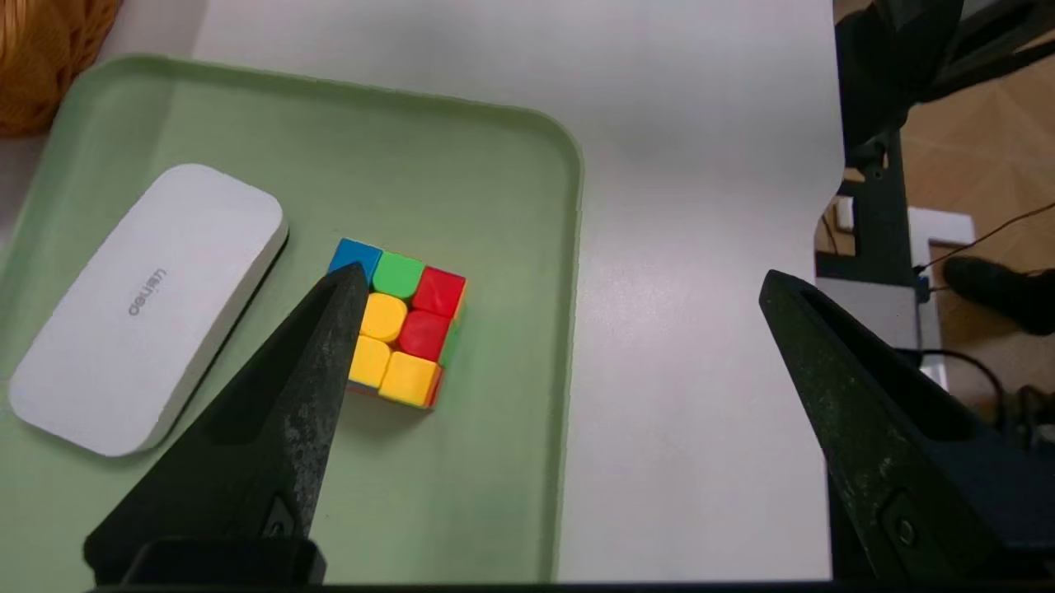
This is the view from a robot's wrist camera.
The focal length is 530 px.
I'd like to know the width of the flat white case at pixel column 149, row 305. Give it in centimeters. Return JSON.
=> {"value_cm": 6.5}
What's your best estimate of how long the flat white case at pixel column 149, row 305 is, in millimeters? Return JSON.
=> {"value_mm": 131}
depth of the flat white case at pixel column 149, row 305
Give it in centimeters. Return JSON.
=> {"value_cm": 22.5}
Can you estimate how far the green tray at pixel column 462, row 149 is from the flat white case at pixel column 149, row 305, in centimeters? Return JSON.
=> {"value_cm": 16.8}
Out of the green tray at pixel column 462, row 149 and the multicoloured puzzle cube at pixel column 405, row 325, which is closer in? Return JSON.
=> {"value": "multicoloured puzzle cube"}
